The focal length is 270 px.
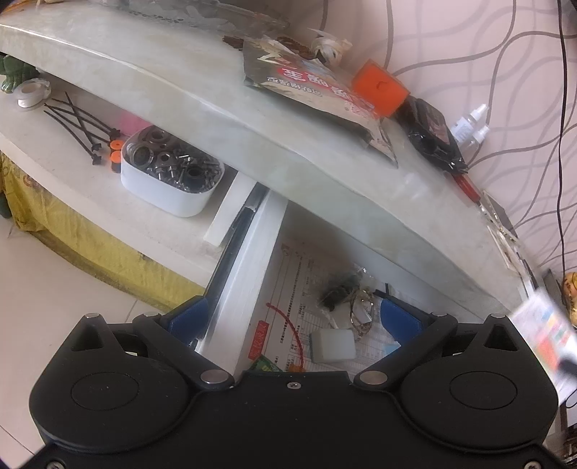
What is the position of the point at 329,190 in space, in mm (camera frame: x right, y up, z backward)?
(22, 26, -163)

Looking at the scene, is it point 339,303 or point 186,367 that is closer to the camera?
point 186,367

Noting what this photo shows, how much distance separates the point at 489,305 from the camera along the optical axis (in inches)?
8.33

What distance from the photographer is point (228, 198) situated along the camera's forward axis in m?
0.227

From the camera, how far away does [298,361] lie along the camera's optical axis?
23.2cm

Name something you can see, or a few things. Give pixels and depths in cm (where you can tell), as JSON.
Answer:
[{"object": "white block", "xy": [334, 345], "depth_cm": 23.9}, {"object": "open drawer", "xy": [285, 224]}]

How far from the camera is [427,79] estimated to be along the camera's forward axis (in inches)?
16.03

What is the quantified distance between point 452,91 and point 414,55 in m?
0.105

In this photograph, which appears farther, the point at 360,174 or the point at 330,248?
the point at 330,248

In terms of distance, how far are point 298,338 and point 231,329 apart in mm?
127

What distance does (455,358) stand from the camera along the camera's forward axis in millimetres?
61

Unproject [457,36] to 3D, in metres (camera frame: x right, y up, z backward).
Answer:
(0.309, 0.372, -0.333)

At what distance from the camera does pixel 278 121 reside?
162 mm

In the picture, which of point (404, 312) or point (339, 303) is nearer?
point (404, 312)

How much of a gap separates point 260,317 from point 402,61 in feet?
1.594

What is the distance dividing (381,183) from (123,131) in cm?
30.2

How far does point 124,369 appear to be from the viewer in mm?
54

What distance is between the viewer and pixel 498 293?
0.216 metres
